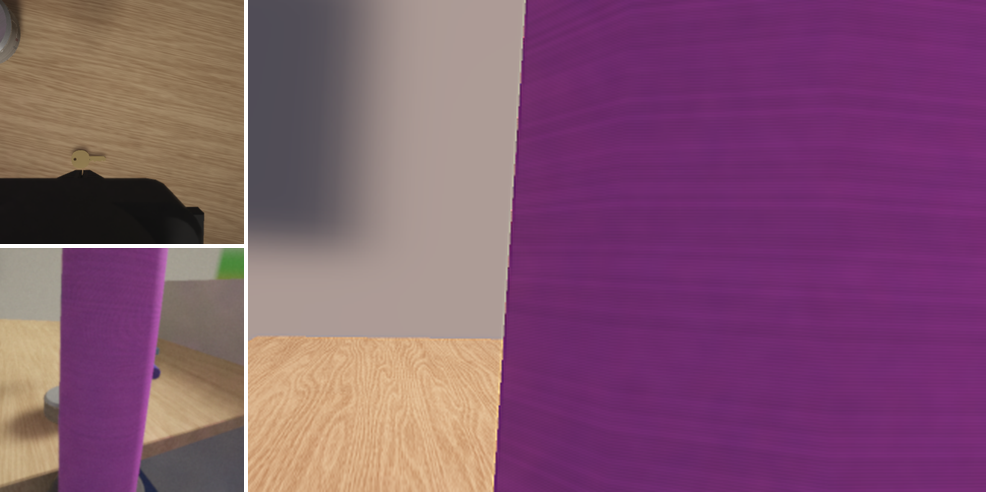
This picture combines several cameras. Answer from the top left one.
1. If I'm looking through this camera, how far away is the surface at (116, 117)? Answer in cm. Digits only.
25.3
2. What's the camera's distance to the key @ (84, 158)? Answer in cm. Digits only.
24.8
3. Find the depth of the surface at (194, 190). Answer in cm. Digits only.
28.1
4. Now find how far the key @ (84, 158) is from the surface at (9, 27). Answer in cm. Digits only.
18.9
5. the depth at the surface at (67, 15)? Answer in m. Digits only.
0.230
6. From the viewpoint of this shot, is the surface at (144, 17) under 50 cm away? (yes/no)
Yes
